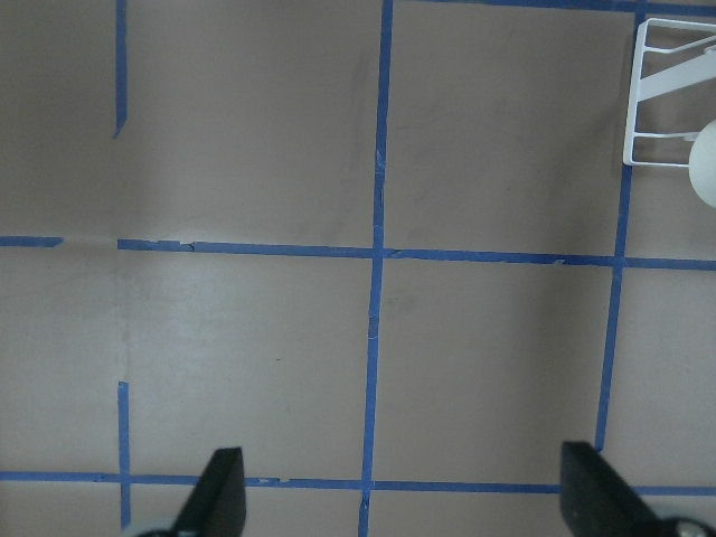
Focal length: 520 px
farther of the spot at pixel 667,85 and the spot at pixel 538,283 ... the spot at pixel 538,283
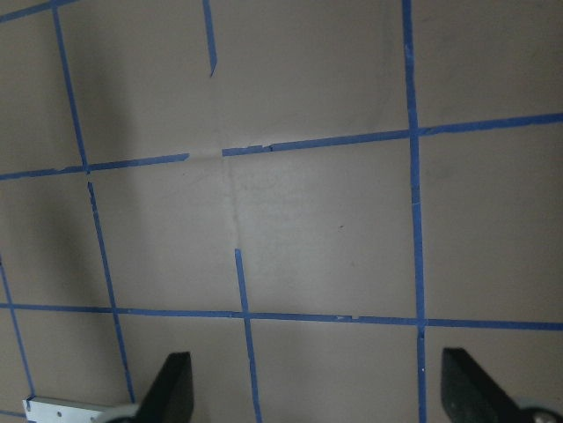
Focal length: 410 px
farther of the spot at pixel 10,189 and the spot at pixel 502,263 ... the spot at pixel 10,189
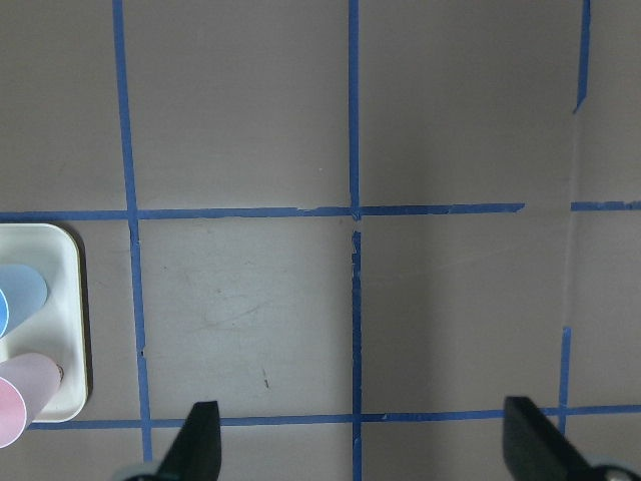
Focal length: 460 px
farther of the spot at pixel 479,179 and the spot at pixel 512,419 ... the spot at pixel 479,179
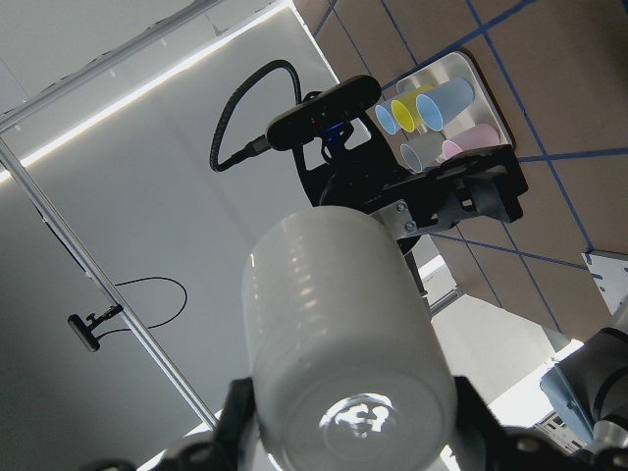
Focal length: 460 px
farther of the spot at pixel 325,278 and the spot at pixel 313,122 ... the spot at pixel 313,122
